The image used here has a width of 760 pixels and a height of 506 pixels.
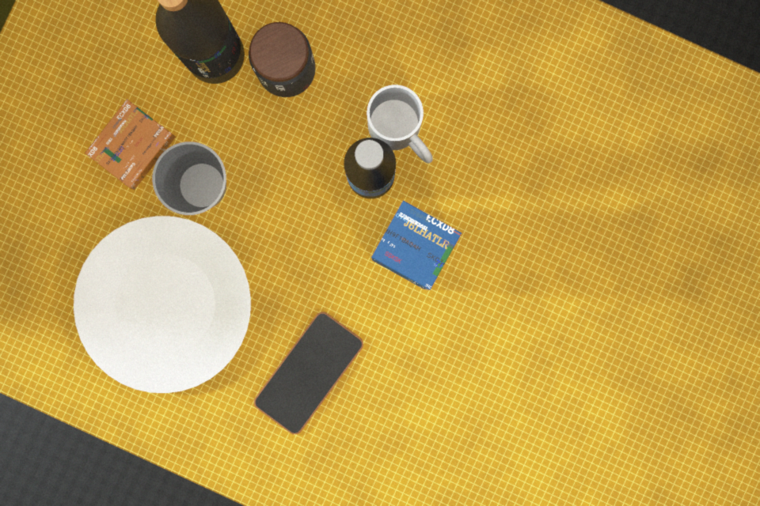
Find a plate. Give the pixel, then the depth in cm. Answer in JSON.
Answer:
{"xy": [161, 304], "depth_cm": 140.6}

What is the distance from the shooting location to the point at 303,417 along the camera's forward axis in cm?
139.8

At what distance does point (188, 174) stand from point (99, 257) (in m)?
0.152

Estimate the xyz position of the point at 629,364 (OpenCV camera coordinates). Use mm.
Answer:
(315, 141, 1408)

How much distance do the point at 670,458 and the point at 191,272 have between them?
2.126ft

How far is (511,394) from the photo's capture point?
1.407m

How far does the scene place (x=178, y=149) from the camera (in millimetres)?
1331

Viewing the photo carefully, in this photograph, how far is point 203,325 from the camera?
1.405 metres

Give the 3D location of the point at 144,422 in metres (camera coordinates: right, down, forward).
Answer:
(-0.297, 0.214, 1.406)

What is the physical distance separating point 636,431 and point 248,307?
20.09 inches

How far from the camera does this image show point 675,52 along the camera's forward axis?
1419 millimetres

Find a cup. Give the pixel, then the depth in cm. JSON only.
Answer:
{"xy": [189, 178], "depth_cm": 141.0}

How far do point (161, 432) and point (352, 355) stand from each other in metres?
0.261

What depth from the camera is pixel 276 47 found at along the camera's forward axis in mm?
1307

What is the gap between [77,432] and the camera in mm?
2133

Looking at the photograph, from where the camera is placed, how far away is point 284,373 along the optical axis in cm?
139.9
